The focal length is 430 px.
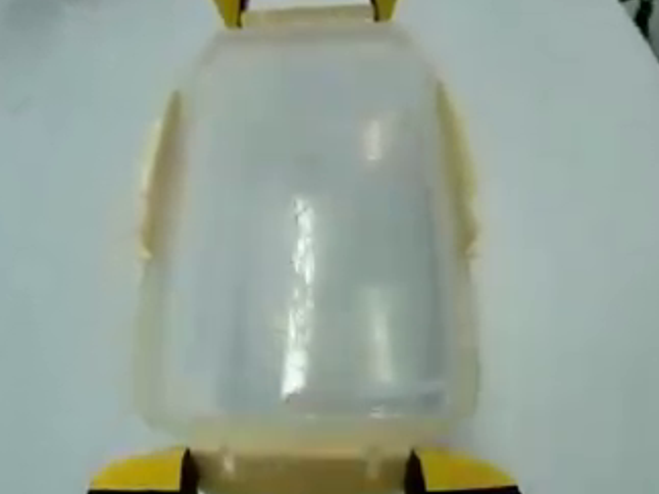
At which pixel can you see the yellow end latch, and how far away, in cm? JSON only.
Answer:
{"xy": [300, 476], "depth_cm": 10.3}

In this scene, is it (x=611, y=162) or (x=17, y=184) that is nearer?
(x=611, y=162)

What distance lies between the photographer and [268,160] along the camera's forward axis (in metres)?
0.21

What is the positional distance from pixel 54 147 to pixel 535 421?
0.39m

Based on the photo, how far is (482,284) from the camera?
21.9 cm

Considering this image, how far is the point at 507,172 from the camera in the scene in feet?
0.80

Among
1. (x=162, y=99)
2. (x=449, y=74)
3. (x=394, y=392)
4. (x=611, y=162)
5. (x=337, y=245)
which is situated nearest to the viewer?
(x=394, y=392)

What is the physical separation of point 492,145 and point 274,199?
0.462ft

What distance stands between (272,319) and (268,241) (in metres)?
0.04

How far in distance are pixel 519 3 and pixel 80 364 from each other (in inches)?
16.97

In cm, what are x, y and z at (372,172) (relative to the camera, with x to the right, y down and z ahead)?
(2.1, -3.7, 21.1)

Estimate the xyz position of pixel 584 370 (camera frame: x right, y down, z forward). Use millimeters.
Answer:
(135, 64, 193)

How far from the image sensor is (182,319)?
203 mm

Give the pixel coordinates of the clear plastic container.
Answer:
(311, 248)

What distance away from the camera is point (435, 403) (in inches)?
6.86

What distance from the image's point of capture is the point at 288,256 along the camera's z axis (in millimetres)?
200

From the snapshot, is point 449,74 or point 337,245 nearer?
point 337,245

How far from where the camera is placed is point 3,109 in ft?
1.13

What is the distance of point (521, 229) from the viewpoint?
0.23m
